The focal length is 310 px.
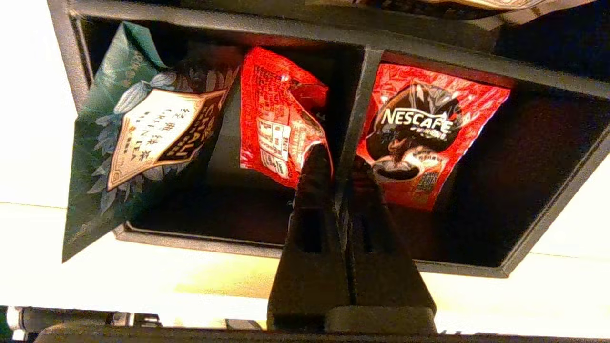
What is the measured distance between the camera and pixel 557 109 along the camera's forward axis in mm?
156

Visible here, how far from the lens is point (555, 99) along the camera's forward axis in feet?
0.510

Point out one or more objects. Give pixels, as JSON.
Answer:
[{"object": "green tea packet", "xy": [137, 137]}]

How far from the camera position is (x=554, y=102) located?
15.8 centimetres

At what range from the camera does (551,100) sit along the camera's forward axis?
159 mm

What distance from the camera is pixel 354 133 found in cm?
12.9

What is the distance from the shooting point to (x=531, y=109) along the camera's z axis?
0.555ft

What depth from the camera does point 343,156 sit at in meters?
0.131
